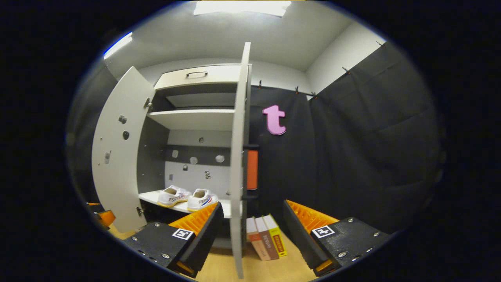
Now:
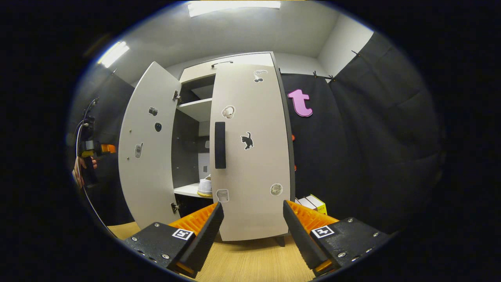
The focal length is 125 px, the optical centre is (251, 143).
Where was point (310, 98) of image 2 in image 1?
[286, 116]
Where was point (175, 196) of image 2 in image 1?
[140, 200]
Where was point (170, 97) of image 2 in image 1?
[142, 104]
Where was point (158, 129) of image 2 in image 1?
[125, 137]
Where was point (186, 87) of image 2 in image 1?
[160, 94]
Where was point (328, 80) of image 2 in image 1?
[309, 98]
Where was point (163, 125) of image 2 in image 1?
[131, 134]
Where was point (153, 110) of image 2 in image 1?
[123, 118]
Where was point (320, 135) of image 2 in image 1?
[289, 155]
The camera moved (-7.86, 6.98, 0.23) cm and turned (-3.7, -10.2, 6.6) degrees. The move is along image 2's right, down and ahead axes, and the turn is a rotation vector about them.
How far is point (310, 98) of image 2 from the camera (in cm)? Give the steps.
In image 1: (286, 116)
Lens distortion: too large to triangulate
Estimated depth ≈ 96.1 cm
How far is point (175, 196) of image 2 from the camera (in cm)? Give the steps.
In image 1: (140, 200)
Lens distortion: too large to triangulate
Estimated depth ≈ 45.0 cm
